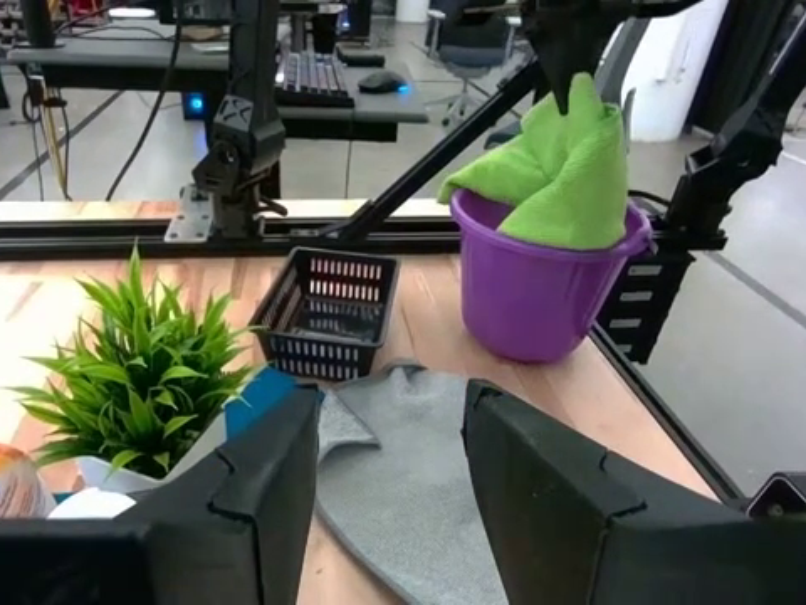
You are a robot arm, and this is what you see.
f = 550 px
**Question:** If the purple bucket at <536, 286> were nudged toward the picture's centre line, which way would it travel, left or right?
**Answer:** left

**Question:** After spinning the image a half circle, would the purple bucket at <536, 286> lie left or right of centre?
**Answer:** left

